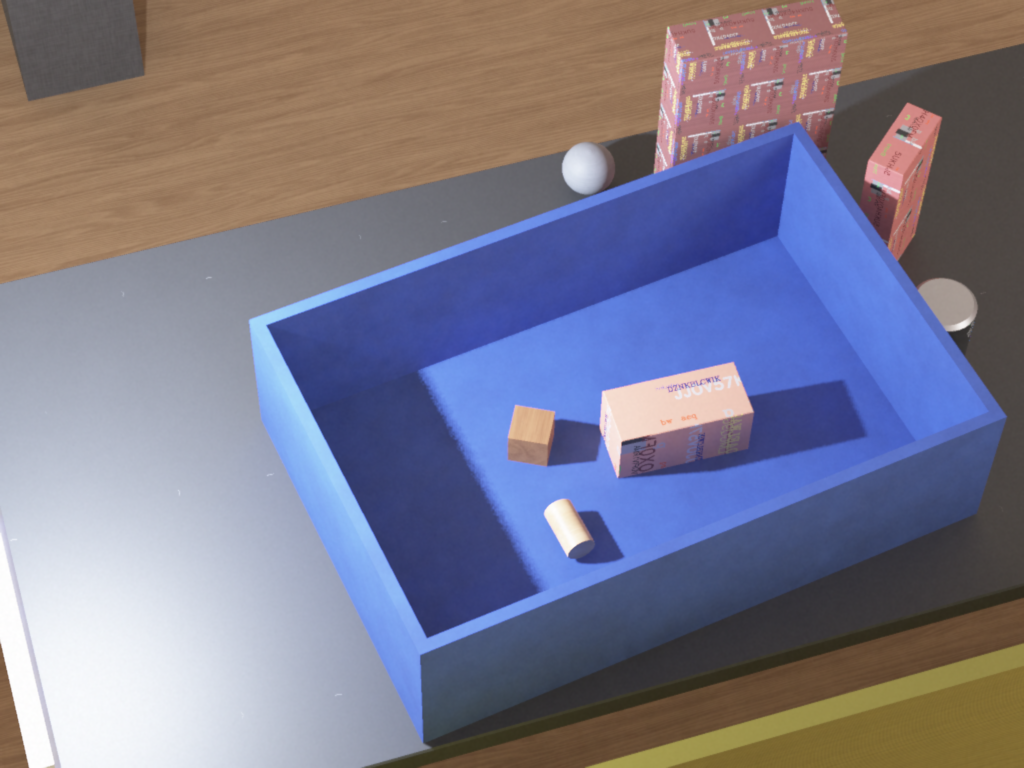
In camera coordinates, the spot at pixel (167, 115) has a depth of 3.94 m.
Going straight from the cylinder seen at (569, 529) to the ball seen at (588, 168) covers 0.44 m.
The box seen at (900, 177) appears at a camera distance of 2.47 m.
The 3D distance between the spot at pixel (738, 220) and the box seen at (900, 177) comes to 0.20 m.
